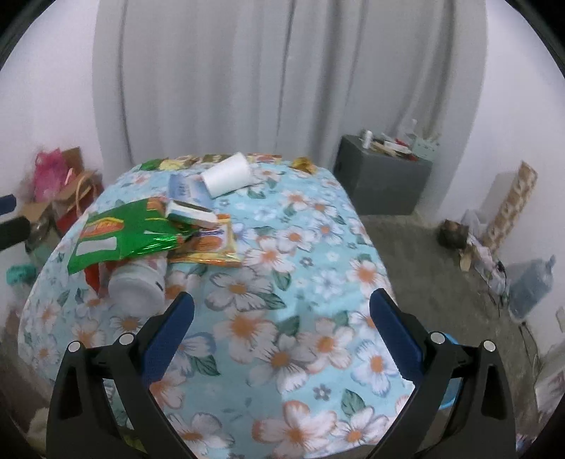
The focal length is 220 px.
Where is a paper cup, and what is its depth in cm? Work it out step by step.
Location: (232, 174)
Edge pixels: (206, 186), (249, 166)
Apparent span = √((249 − 206)² + (186 − 166)²) = 47 px
Real span ≈ 8.5 cm
Depth = focal length × real span ÷ apparent span = 220 × 8.5 ÷ 47 = 39.8 cm
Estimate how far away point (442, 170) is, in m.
1.106
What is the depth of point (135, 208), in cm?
25.2
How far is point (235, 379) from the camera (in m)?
0.168
